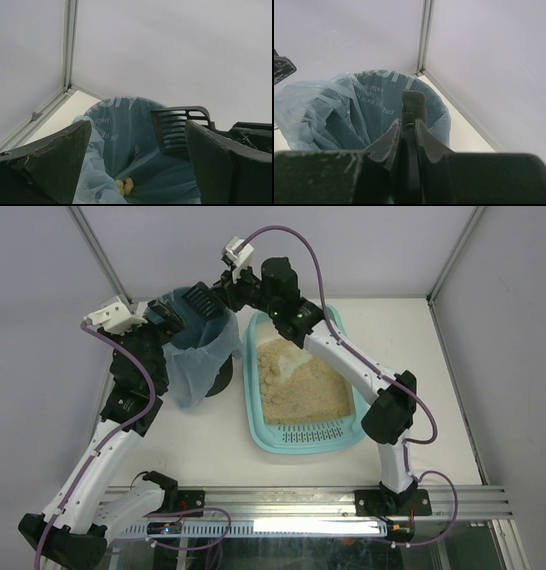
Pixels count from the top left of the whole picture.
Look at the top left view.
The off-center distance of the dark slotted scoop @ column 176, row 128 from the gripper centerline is 7.3 cm to the right.
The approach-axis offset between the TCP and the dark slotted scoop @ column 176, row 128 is 8.0 cm.
